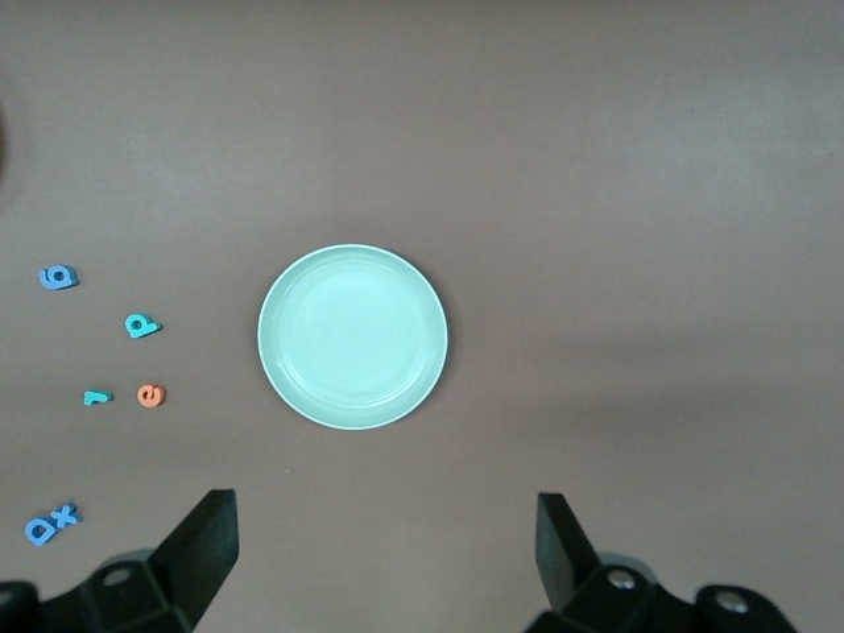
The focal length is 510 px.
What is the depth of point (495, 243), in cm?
54.7
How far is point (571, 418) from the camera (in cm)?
57.6
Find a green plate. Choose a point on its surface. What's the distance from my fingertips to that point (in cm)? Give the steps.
Where the fingertips would meet: at (391, 504), depth ≈ 16.4 cm
Green plate: at (352, 332), depth ≈ 55.6 cm
Forward = object depth - fingertip depth = 55.6 - 16.4 = 39.2 cm
Right of the fingertips ≈ -6.8 cm
Down from the fingertips ≈ -4.4 cm
Total distance = √(forward² + right² + down²) = √(39.2² + (-6.8)² + (-4.4)²) = 40.0 cm
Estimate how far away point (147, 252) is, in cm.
54.8
